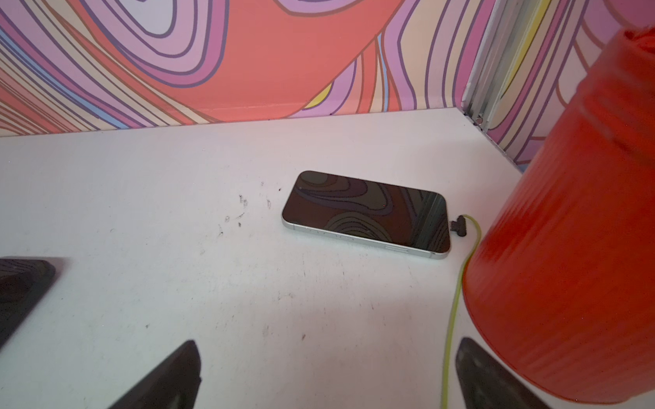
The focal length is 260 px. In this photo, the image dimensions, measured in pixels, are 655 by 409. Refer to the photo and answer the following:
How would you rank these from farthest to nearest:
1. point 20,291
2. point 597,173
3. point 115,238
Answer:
1. point 115,238
2. point 20,291
3. point 597,173

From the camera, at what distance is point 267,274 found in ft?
0.677

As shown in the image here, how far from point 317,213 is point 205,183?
13.2cm

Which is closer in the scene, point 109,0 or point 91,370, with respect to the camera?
point 91,370

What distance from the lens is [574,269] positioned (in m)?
0.110

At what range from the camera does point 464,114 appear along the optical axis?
424mm

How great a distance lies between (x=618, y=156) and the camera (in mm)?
89

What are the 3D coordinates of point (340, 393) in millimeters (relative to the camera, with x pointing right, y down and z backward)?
(7, 102, -152)

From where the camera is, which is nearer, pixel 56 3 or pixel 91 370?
pixel 91 370

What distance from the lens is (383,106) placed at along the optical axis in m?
0.422

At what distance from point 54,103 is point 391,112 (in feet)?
1.593

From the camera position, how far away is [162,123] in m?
0.408

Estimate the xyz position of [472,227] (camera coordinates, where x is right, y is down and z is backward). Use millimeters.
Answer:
(133, 19, -238)

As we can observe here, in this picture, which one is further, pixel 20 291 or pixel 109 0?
pixel 109 0

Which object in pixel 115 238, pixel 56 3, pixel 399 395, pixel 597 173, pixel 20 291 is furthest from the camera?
pixel 56 3

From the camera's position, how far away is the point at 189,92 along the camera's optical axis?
0.386m

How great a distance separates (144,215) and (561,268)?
31.1 centimetres

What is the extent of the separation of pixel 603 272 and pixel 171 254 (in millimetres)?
267

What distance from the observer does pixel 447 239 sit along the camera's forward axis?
0.728ft

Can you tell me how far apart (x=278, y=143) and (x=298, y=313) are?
0.214 m

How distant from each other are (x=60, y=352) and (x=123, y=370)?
0.156ft

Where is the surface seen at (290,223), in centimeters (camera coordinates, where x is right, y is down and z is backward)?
(-3.4, 1.5, -23.4)

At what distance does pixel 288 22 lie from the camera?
1.127 feet
